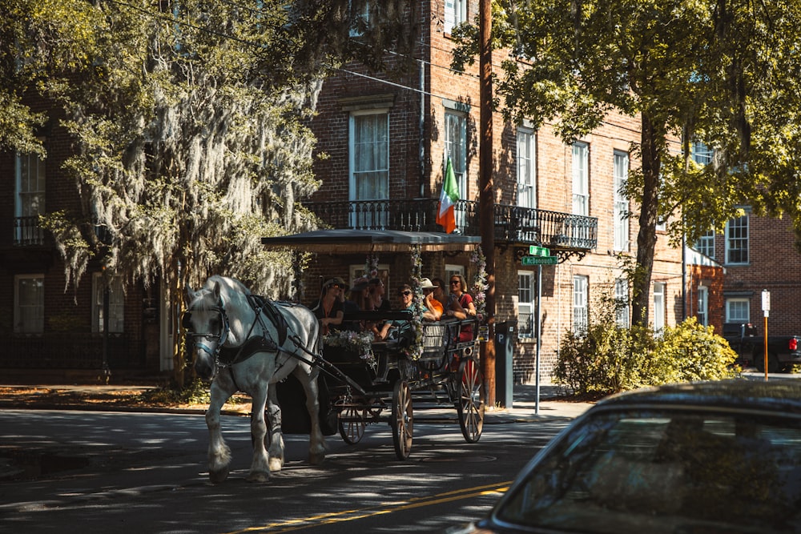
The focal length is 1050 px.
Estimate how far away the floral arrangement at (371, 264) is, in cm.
1490.6
